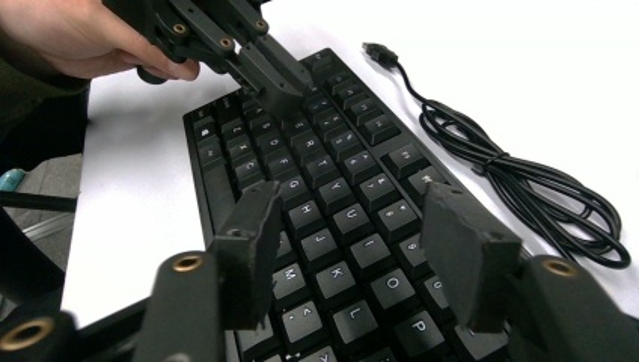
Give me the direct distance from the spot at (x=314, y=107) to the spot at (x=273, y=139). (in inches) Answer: 1.4 in.
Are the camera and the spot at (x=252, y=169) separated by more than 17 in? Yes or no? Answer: No.
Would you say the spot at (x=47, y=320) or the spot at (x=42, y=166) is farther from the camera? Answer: The spot at (x=42, y=166).
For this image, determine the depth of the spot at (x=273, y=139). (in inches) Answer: 8.1 in.
